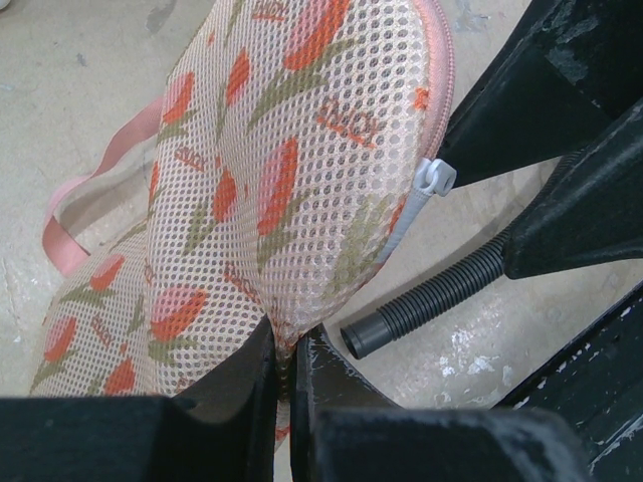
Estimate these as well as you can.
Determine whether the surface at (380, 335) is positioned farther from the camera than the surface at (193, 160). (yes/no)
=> Yes.
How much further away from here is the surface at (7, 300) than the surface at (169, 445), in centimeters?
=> 23.5 centimeters.
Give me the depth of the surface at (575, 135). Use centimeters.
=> 13.6 centimeters.
